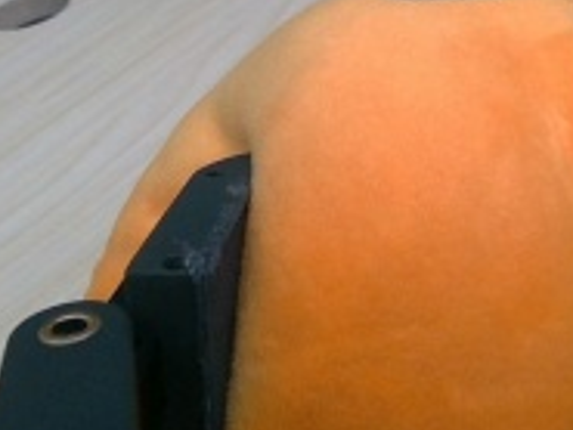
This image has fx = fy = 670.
Query: How far off is the spot at pixel (456, 159) from whoever took this picture? Answer in a sentence.
Result: The spot at pixel (456, 159) is at a depth of 7.6cm.
Query: How far off is the spot at pixel (531, 419) from whoever took this picture? Answer in a sentence.
Result: The spot at pixel (531, 419) is at a depth of 7.1cm.
Query: How far off is the spot at pixel (537, 72) from whoever took this picture? Answer in a sentence.
Result: The spot at pixel (537, 72) is at a depth of 8.0cm.
Query: How far off is the spot at pixel (534, 63) from whoever took this picture? Answer in a sentence.
Result: The spot at pixel (534, 63) is at a depth of 8.1cm.
Query: How far off is the spot at pixel (407, 289) from whoever took this picture? Answer in a sentence.
Result: The spot at pixel (407, 289) is at a depth of 7.5cm.
